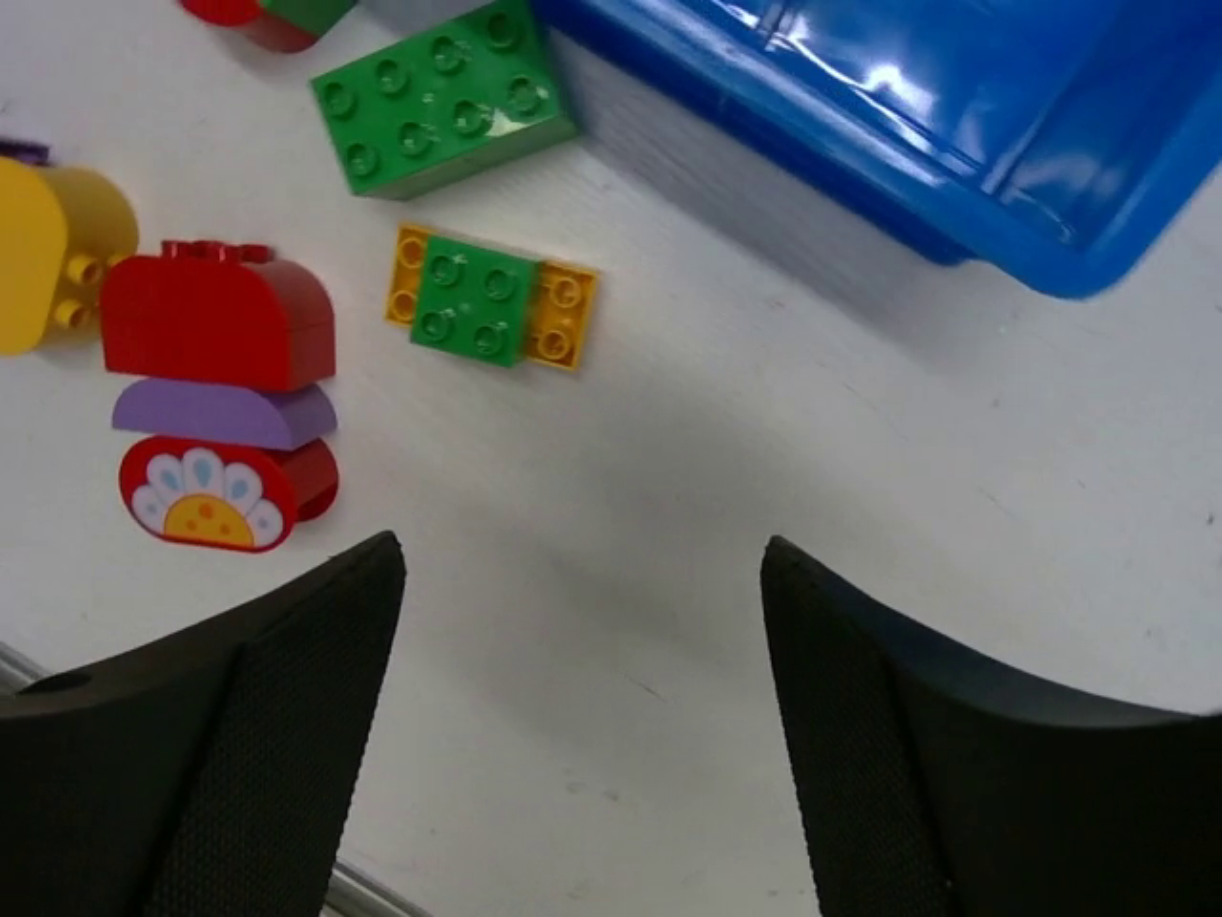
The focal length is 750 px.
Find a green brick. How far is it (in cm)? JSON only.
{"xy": [455, 100], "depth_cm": 19.5}
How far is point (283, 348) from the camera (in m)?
0.231
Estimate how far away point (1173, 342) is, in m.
0.230
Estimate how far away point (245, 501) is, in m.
0.248
